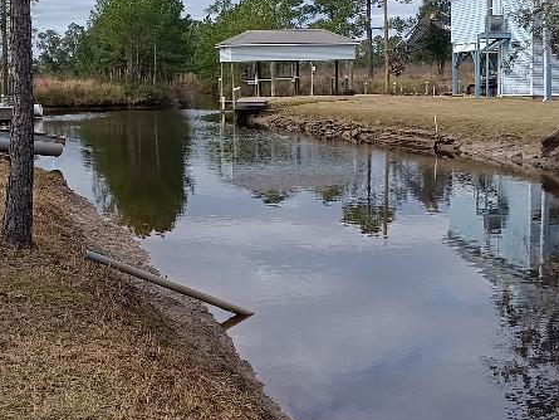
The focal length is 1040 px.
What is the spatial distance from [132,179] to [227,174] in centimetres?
280

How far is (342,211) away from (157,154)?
14.9m

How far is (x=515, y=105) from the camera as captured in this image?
41.8 metres

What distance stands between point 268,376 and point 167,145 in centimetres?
2915

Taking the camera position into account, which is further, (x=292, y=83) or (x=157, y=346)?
(x=292, y=83)

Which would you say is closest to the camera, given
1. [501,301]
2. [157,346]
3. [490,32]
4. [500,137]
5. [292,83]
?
[157,346]

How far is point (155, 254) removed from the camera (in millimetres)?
16395

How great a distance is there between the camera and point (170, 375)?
738 cm

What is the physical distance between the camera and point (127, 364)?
7321 millimetres

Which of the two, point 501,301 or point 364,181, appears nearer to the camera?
point 501,301

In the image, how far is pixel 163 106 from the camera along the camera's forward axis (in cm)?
7332

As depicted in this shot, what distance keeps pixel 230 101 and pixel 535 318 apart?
185 ft

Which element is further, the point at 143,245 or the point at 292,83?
the point at 292,83

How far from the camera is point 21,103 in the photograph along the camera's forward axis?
10069 millimetres

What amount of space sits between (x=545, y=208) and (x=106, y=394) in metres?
16.2

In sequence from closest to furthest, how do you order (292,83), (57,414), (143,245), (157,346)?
(57,414)
(157,346)
(143,245)
(292,83)

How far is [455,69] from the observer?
5368 centimetres

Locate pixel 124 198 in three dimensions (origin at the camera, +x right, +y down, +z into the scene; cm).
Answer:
(-349, -27, 2328)

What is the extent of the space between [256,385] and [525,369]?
282 centimetres

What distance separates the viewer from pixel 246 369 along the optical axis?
10.1m

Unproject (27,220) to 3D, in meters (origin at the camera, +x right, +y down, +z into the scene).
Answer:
(-2.66, 0.11, 10.81)

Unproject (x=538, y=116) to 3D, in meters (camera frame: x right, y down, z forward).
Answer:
(8.67, -3.16, 35.28)

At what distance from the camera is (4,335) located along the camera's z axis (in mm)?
7656
